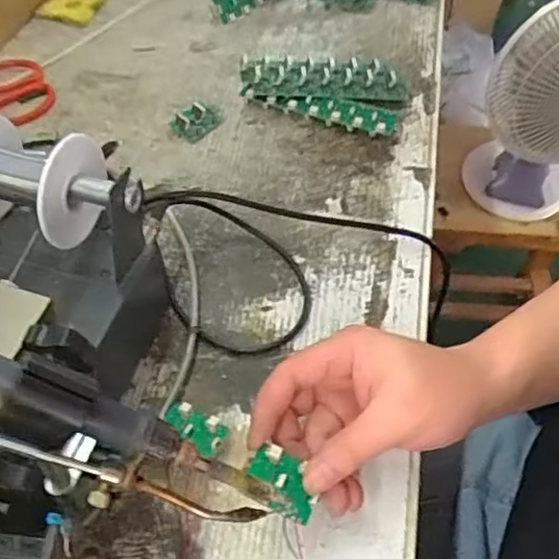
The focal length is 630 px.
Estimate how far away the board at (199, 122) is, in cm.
54.8
